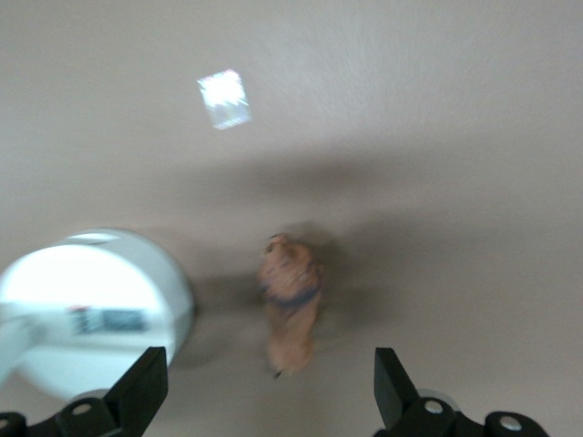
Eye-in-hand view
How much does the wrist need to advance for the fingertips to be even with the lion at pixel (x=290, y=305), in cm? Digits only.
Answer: 1.5
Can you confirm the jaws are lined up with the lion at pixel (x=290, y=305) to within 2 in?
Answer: yes
